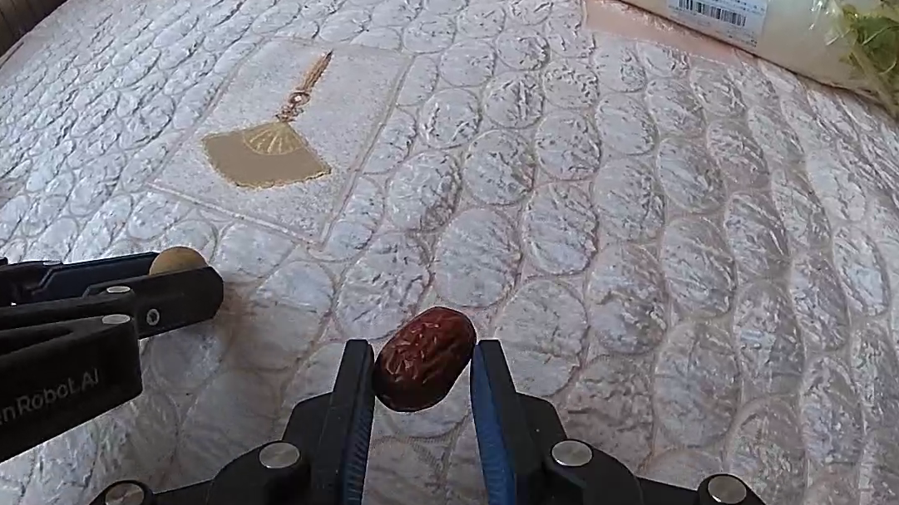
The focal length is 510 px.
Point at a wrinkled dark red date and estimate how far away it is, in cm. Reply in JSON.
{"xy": [426, 370], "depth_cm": 11.4}
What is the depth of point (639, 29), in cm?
26.3
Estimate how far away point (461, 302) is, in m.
0.172
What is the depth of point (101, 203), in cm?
22.4
